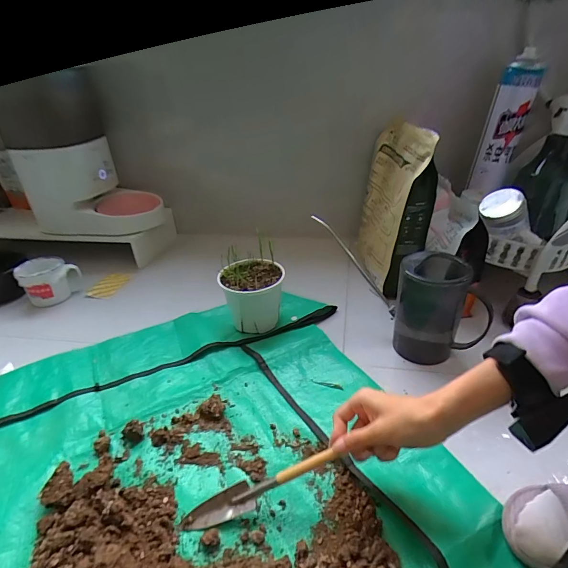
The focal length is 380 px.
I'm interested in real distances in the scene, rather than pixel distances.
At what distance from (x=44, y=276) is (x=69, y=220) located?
0.174 m

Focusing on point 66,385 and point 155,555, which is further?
point 66,385

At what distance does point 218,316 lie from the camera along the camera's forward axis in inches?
28.33

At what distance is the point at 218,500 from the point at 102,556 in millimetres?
116

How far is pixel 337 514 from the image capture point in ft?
1.328

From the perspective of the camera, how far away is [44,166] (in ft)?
2.591

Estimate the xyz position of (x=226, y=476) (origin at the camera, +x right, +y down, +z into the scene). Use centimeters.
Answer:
(-6.9, 23.1, 44.9)

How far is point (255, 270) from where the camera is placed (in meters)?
0.674

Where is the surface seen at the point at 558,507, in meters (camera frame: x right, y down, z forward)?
(0.270, 0.220, 0.370)

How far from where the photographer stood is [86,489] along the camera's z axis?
1.382 ft

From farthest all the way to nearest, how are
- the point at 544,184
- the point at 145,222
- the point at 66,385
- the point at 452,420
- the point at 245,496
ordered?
the point at 145,222
the point at 544,184
the point at 66,385
the point at 245,496
the point at 452,420

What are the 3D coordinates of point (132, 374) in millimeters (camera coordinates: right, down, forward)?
(-241, 145, 599)

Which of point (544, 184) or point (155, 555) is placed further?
point (544, 184)

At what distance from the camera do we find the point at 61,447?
0.489 m

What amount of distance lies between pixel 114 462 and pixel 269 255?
39.3 centimetres

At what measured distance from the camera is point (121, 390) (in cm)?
56.8

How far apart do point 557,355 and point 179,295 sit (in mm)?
696

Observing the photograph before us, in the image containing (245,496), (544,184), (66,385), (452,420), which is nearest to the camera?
(452,420)

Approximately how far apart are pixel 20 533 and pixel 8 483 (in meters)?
0.071

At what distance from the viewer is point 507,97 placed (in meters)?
0.633

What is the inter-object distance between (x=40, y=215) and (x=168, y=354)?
1.670 ft

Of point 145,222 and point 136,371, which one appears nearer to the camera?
point 136,371

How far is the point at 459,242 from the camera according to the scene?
61.2 centimetres
